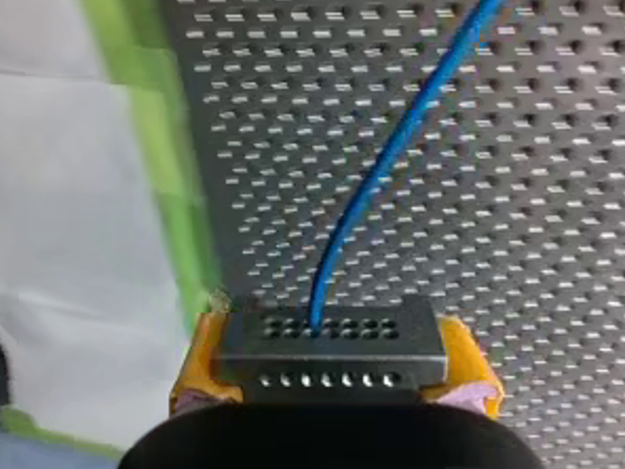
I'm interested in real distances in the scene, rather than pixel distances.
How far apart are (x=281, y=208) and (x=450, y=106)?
0.455 feet

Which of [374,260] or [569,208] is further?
[374,260]

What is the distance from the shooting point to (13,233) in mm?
573

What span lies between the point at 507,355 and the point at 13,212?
0.423 meters

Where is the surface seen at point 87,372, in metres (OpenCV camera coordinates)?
(-0.231, 0.142, 0.656)

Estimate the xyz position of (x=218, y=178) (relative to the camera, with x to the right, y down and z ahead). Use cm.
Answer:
(-6.5, -3.9, 44.3)

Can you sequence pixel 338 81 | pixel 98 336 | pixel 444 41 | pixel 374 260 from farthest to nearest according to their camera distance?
1. pixel 98 336
2. pixel 374 260
3. pixel 338 81
4. pixel 444 41

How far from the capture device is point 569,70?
331 millimetres

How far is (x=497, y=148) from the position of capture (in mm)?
370

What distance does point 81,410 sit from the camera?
0.702 m

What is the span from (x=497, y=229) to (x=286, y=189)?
14.0 cm

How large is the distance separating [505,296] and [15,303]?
48.6 centimetres

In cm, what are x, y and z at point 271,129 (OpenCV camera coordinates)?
(-2.6, -6.7, 40.7)

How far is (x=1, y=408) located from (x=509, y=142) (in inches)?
25.19

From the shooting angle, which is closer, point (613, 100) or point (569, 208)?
point (613, 100)

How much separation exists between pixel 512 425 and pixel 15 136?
44.2cm

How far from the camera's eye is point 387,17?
34.3 cm

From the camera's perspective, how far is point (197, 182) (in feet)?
1.479

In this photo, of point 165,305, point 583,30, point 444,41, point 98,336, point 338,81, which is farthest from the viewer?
point 98,336

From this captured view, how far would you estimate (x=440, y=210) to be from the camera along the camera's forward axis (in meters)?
0.403

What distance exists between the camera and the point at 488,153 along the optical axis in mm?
372

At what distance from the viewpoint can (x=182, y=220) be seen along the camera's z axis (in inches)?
18.80

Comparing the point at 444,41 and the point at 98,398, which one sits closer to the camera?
the point at 444,41
